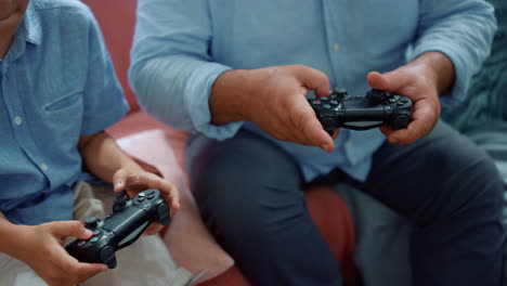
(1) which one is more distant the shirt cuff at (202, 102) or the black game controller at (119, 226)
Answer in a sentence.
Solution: Of the shirt cuff at (202, 102) and the black game controller at (119, 226), the more remote from the camera is the shirt cuff.
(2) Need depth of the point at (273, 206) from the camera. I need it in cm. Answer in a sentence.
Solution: The point at (273, 206) has a depth from the camera of 105.3 centimetres.
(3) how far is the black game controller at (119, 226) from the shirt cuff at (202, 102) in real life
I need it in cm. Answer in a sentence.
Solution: The segment joining the shirt cuff at (202, 102) and the black game controller at (119, 226) has a length of 24.8 centimetres.
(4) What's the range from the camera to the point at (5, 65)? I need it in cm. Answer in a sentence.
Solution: Looking through the camera, the point at (5, 65) is about 95.1 centimetres away.
